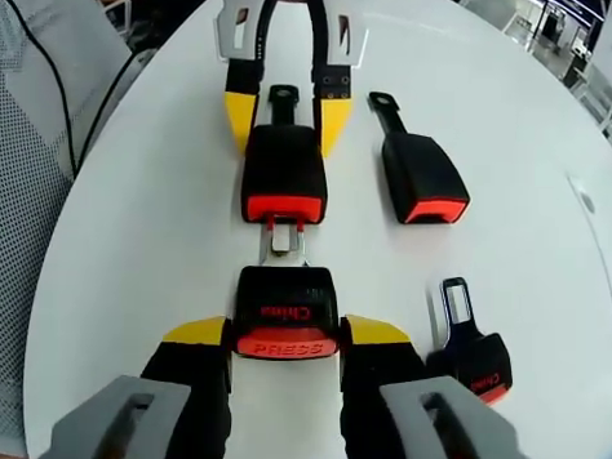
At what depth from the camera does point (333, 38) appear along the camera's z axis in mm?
144

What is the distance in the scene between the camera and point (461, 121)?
272 mm

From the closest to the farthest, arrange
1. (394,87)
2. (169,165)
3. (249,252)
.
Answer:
(249,252), (169,165), (394,87)

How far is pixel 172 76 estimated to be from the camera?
25.9 cm

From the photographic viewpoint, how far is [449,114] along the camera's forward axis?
0.908ft

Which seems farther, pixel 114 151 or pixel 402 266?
pixel 114 151

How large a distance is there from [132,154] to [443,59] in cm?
49.5

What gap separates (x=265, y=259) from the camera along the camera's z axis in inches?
6.13

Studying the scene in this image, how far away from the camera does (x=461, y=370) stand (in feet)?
0.370

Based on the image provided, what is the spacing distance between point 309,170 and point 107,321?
15.3 centimetres

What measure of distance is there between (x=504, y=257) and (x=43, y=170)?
402 millimetres

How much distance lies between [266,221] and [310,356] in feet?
0.274

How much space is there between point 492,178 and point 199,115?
29.4 cm

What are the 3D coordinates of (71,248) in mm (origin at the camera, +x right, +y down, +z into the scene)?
(-162, 18, 141)

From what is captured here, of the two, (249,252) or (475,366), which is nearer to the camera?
(475,366)

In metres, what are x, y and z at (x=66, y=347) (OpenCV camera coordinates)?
(-0.142, 0.078, 0.108)

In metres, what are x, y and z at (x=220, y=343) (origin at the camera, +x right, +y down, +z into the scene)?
(-0.029, 0.041, 0.087)

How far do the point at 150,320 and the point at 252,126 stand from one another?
5.54 inches

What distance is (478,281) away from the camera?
16.9 centimetres

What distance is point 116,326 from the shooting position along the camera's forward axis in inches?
4.88

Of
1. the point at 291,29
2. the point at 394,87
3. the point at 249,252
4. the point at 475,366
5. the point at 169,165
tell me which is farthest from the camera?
the point at 291,29

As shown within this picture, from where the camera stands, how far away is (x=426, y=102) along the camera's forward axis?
281 mm

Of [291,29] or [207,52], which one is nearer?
[207,52]
